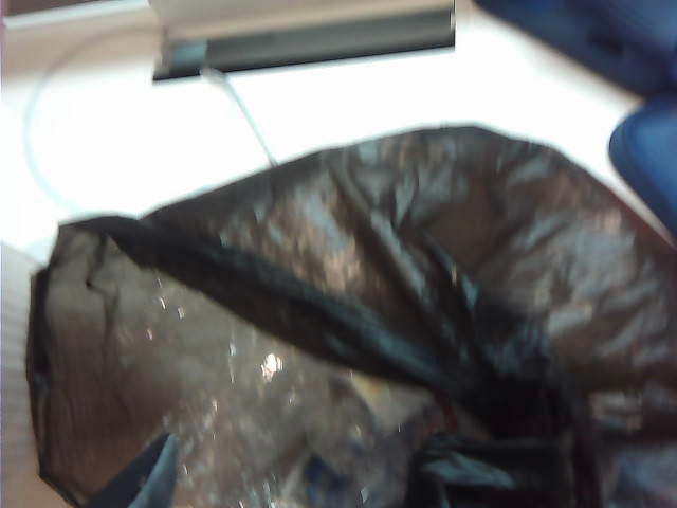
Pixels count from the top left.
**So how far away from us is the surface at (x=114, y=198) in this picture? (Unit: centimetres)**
About 55.5 centimetres.

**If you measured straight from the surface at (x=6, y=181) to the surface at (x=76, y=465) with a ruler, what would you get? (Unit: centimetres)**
About 46.7 centimetres.

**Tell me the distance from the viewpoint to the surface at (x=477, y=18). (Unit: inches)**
About 20.5 inches.

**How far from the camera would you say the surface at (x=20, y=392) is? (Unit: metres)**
About 0.263 metres.

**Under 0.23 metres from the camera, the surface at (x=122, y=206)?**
No.

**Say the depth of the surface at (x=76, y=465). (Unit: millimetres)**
About 291 millimetres.

